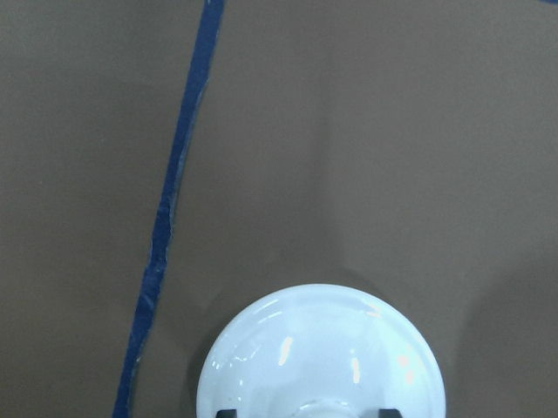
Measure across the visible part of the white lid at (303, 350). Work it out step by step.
Actual span ~ 9.6 cm
Edges: (209, 350), (431, 350)
Apparent span = 431 - 209 = 222 px
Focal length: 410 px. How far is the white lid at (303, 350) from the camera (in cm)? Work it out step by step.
Depth = focal length * actual span / apparent span = 410 * 9.6 / 222 = 17.7 cm
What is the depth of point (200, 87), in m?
0.187
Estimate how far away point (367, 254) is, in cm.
18.6
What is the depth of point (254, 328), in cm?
17.5
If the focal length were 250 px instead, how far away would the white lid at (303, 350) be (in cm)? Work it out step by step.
Depth = focal length * actual span / apparent span = 250 * 9.6 / 222 = 10.8 cm
